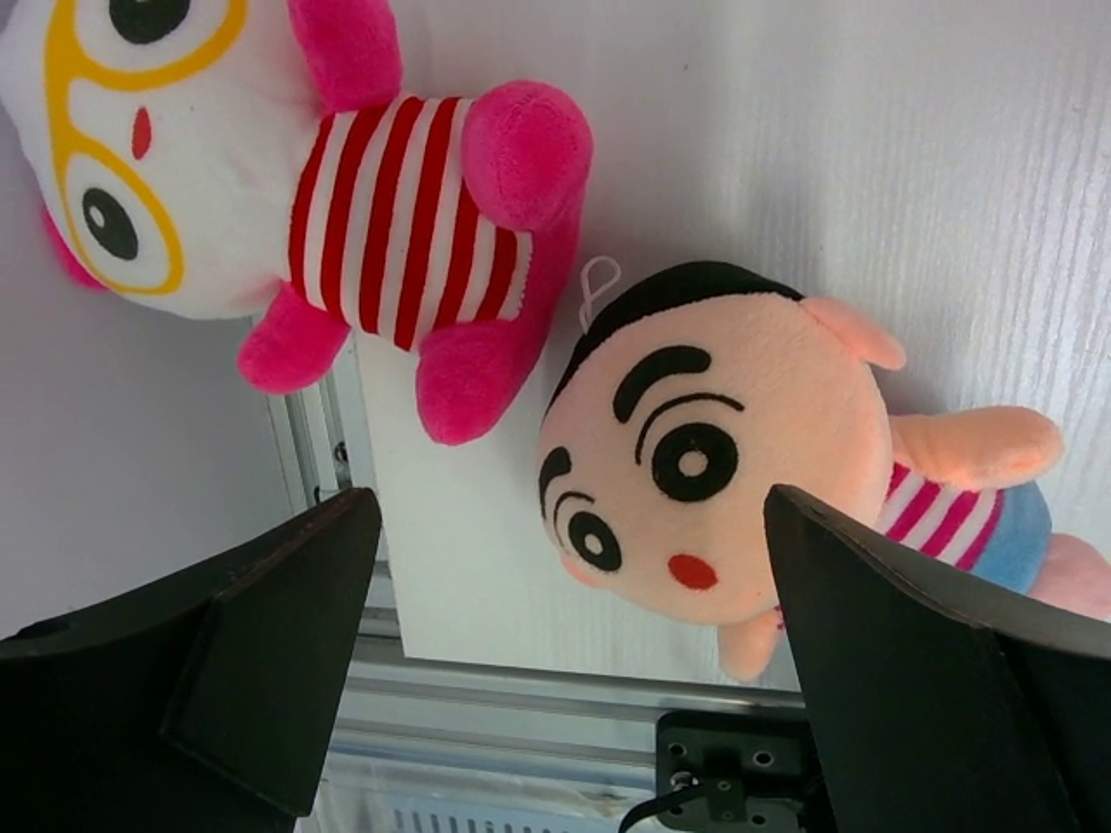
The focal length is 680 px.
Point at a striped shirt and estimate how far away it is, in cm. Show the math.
Position in the image: (394, 252)
Edges: (364, 111), (432, 328)
Apparent size = √((432 - 364)² + (328 - 111)²) = 227 px
Physical size ≈ 6.7 cm
Depth = focal length × physical size / apparent size = 680 × 6.7 / 227 = 20.1 cm
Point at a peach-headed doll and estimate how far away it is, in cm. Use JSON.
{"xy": [719, 386], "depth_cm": 16.9}
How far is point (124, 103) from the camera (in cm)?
18.3
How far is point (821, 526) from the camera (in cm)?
11.6
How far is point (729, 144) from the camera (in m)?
0.23
